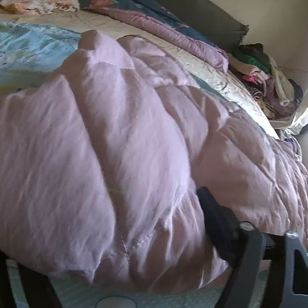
**Question:** Depth reading at the spot at pixel 110,33?
**Answer:** 56.4 centimetres

**Question:** camera to the spot at pixel 163,157 distance pls
**Answer:** 7.6 centimetres

**Question:** What's the camera's distance to the spot at pixel 201,16?
**Answer:** 141.3 centimetres

**Question:** Do you think the spot at pixel 273,124 or the spot at pixel 75,208 is closer to the camera?
**Answer:** the spot at pixel 75,208

**Question:** what depth is the spot at pixel 169,251 at
**Answer:** 6.7 centimetres

**Question:** distance from camera to the spot at pixel 179,233?
**Answer:** 7.1 centimetres

**Question:** Please estimate how far the spot at pixel 169,251 lies from the spot at pixel 110,33.
**Answer:** 74.1 centimetres

